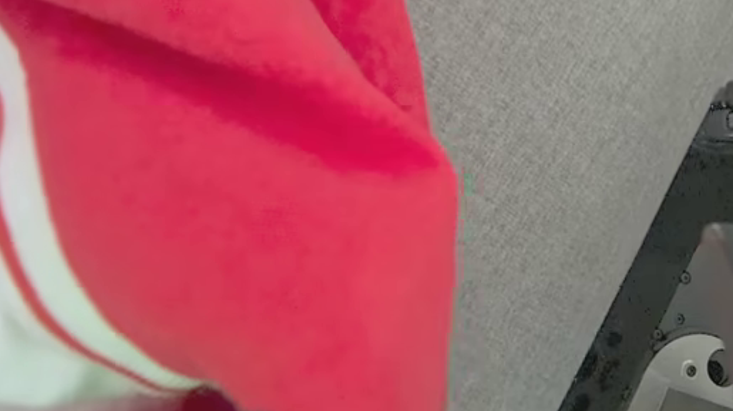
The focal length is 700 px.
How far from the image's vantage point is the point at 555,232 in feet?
0.757

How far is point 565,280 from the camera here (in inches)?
9.38

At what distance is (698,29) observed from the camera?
0.245 meters

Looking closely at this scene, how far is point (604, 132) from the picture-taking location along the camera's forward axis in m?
0.232

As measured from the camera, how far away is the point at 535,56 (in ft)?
0.715

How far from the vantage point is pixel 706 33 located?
0.814 feet

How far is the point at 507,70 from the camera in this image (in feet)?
0.707

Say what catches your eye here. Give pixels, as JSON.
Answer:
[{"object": "red cloth", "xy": [164, 7]}]

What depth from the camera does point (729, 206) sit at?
1.486 feet

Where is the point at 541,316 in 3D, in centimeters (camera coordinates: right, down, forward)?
(5.8, 3.8, 23.7)
